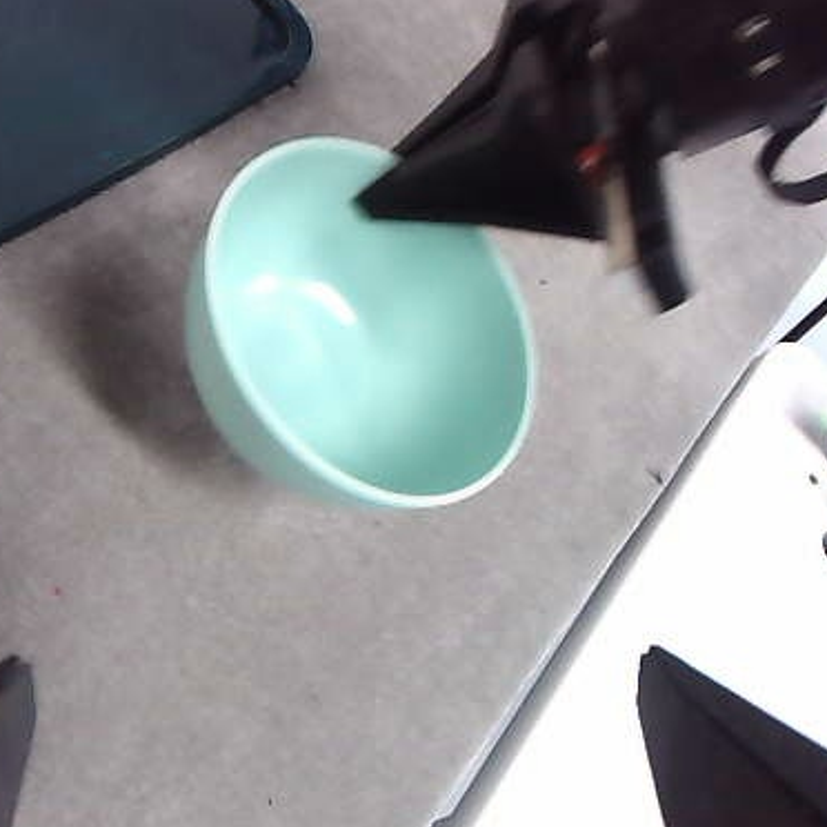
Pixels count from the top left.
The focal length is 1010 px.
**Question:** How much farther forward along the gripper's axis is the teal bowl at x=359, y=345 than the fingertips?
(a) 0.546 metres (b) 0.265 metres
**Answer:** (b) 0.265 metres

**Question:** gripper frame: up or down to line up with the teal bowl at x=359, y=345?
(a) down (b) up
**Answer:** (a) down

